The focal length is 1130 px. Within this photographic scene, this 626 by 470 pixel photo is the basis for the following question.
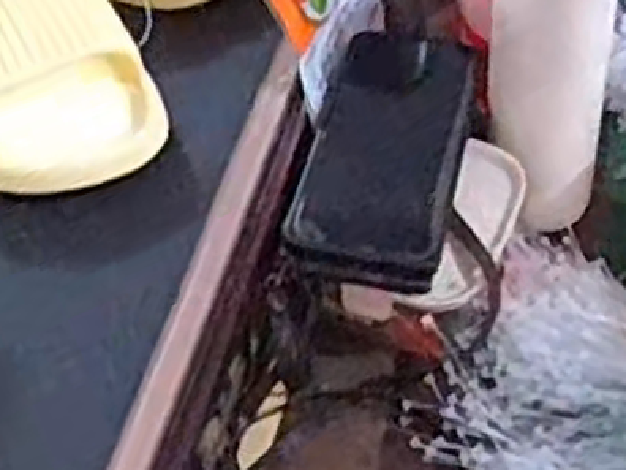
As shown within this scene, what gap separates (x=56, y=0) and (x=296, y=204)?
6.13 inches

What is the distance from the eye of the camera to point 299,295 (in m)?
0.583

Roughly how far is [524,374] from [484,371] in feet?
0.066

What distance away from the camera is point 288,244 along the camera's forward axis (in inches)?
21.89

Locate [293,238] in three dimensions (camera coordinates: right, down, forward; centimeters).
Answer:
(-0.9, 0.1, 55.5)

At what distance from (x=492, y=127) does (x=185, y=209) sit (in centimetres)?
17.6

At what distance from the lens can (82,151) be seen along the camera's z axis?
1.801 feet

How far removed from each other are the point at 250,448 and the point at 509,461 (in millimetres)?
128

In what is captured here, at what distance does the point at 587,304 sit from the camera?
0.583 m

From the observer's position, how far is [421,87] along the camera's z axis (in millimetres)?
721

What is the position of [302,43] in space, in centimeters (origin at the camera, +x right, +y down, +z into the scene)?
(-0.5, -9.8, 58.0)

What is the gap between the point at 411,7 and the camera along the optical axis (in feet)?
2.294

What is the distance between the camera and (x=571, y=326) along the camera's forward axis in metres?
0.578

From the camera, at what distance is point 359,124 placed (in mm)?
604

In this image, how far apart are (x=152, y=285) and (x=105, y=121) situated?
0.094m

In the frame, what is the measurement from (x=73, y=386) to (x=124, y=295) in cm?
4.6

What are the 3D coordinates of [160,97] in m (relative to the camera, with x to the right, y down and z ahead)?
(-0.074, -0.068, 0.570)

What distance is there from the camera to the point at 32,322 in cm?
50.3
